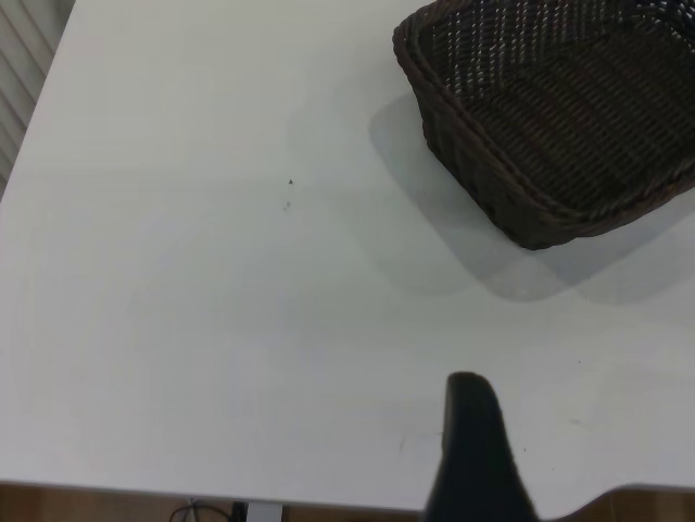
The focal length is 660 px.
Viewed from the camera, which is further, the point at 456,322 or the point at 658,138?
the point at 658,138

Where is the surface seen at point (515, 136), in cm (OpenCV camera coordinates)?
(12.5, -10.3, 52.0)

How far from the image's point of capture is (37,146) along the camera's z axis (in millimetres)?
529

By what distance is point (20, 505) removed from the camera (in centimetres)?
109.3

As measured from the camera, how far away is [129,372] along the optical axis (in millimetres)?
441

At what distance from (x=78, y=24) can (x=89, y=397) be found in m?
0.34

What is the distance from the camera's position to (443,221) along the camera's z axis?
0.49 m

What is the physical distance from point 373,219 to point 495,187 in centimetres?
10.4

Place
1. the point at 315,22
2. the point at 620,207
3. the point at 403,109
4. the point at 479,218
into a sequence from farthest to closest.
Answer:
the point at 315,22 → the point at 403,109 → the point at 479,218 → the point at 620,207

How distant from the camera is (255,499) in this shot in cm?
40.3

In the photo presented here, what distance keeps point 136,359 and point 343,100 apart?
26.2 cm

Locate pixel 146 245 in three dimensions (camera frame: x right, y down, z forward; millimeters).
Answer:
(-152, -17, 486)

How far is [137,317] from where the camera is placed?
0.46 metres

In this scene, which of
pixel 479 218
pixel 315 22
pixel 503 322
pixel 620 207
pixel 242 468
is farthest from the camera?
pixel 315 22

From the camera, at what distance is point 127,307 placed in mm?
463

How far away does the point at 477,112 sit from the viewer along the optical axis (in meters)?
0.53

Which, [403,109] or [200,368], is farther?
[403,109]

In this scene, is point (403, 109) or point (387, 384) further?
point (403, 109)

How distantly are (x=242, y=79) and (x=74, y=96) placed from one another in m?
0.14

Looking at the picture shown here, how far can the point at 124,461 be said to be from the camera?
414 millimetres

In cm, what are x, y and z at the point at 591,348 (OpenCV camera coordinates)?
(15.7, 5.3, 44.6)

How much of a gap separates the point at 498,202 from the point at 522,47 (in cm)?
15.3

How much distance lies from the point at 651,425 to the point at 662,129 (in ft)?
0.76
